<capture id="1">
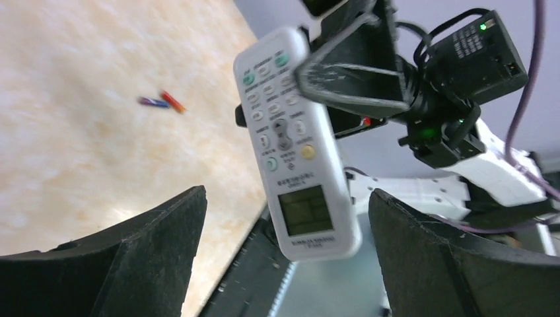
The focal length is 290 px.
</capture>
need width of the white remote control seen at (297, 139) 4.8 cm
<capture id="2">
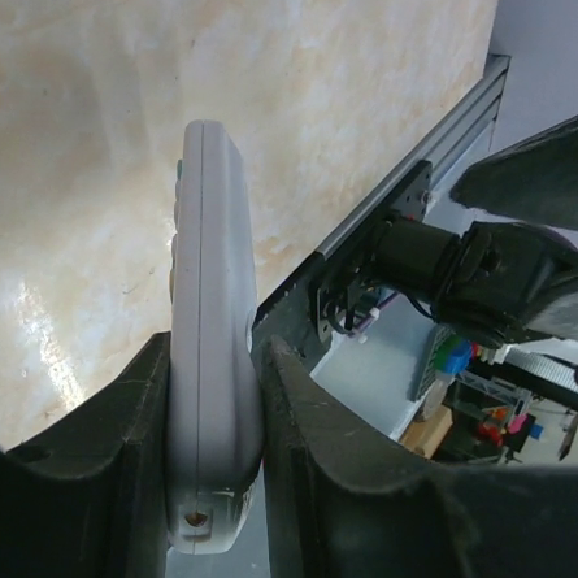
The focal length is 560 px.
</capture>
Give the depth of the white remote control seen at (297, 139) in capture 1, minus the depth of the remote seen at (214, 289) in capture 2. 2.5 cm
